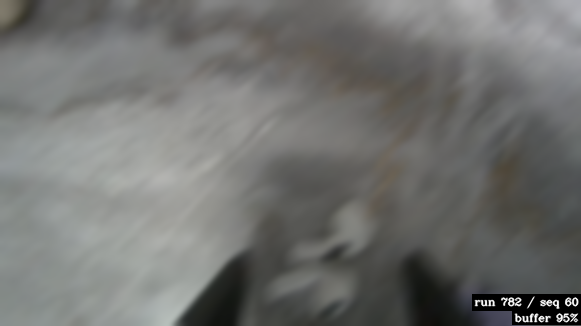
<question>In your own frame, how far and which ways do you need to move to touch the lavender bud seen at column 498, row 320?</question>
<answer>Right 6.4 cm, then down 1.4 cm, then back 1.0 cm</answer>
